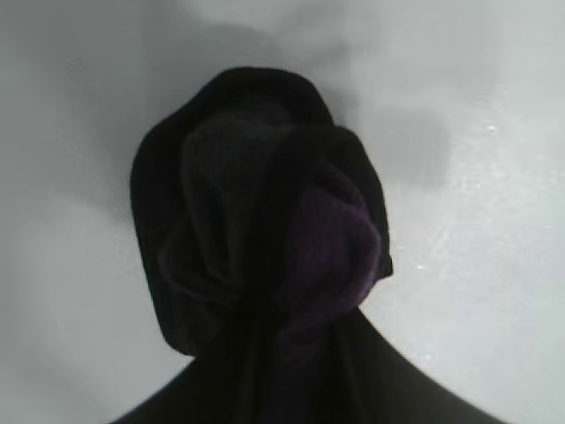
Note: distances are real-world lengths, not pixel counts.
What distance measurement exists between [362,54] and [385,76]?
0.42 inches

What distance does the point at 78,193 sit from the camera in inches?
6.87

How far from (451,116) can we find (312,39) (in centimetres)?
5.4

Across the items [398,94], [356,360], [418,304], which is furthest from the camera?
[418,304]

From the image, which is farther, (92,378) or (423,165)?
(92,378)

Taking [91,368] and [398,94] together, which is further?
[91,368]

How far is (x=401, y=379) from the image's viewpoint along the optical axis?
75 mm

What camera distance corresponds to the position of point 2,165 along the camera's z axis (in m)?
0.172

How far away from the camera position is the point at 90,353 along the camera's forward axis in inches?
8.01

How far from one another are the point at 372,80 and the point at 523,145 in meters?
0.057

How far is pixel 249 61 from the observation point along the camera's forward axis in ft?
0.505

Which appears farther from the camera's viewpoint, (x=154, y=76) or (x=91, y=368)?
(x=91, y=368)

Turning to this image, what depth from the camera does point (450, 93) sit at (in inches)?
6.08

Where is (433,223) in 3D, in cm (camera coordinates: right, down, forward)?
(5.5, 0.8, 17.0)

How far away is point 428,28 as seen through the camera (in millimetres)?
148

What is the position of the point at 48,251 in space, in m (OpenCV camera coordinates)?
(-0.096, 0.020, 0.185)

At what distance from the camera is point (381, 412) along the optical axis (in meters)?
0.065

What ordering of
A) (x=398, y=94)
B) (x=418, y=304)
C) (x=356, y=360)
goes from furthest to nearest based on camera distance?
1. (x=418, y=304)
2. (x=398, y=94)
3. (x=356, y=360)

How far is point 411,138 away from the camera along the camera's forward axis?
0.525ft

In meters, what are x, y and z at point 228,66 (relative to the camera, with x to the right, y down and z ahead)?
(-0.019, -0.046, 0.154)

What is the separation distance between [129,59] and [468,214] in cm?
13.2

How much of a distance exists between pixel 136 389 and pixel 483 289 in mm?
157

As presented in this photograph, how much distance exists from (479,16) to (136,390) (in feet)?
0.672
